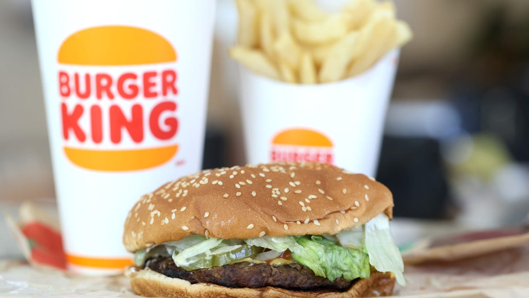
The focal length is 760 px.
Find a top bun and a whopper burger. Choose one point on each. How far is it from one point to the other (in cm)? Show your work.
Top bun: at (256, 203), depth ~ 31.6 cm
Whopper burger: at (265, 235), depth ~ 31.4 cm
Gap in the image plane ~ 1.3 cm
Depth gap = 31.6 - 31.4 = 0.2 cm
Distance = sqrt(gap in the image plane**2 + depth gap**2) = sqrt(1.3**2 + 0.2**2) = 1.3 cm
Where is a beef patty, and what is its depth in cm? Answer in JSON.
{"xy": [251, 274], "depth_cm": 31.8}
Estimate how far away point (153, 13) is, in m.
0.365
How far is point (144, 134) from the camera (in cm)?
37.4
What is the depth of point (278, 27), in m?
0.425
